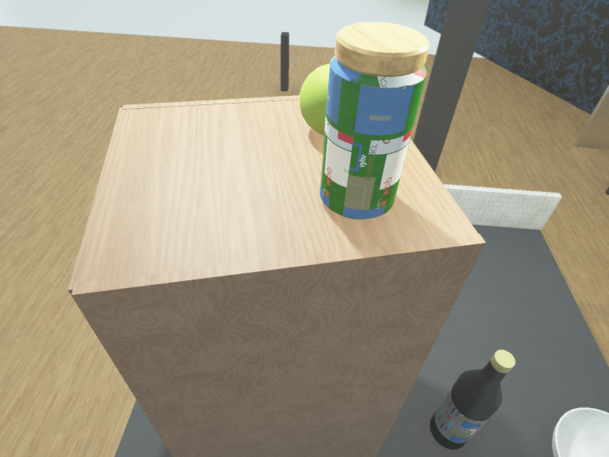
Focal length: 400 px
Operator: How much distance separates the camera from the bottle near (470,402)? Use cm.
Robot: About 66.6 cm
Operator: Work out how far the bottle near (470,402) is from the jar near (370,116). Use cm.
Robot: About 59.3 cm
Operator: how far between the surface at (452,68) and the surface at (599,445)
Use cm.
Robot: About 198.8 cm
